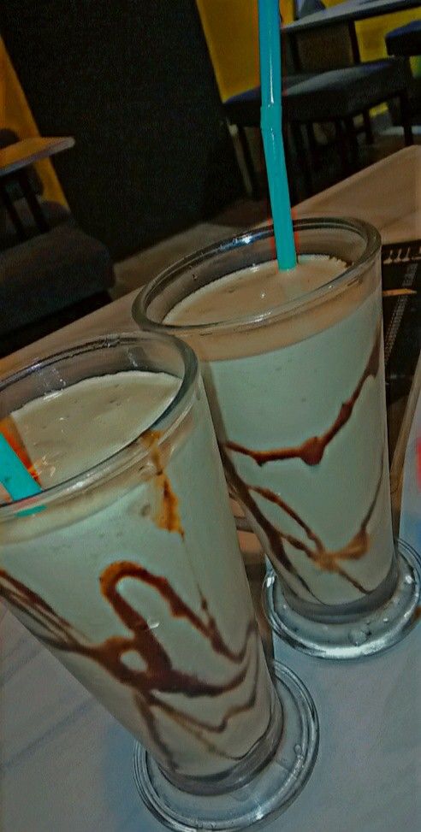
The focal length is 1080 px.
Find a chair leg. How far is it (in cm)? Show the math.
Pixel: (249, 162)
Edge pixels: (239, 125), (257, 198)
Span in the image = sqrt((257 - 239)**2 + (198 - 125)**2) = 75 px
Real span ~ 18.3 cm
Depth = focal length * real span / span in the image = 1080 * 18.3 / 75 = 263.5 cm
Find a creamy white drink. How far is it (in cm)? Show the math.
Pixel: (299, 419)
Edge pixels: (261, 265), (351, 611)
Span in the image = sqrt((351 - 261)**2 + (611 - 265)**2) = 358 px
Real span ~ 12.6 cm
Depth = focal length * real span / span in the image = 1080 * 12.6 / 358 = 38.0 cm
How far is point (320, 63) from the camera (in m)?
2.19
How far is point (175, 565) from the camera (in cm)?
33.0
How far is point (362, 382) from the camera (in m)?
0.38
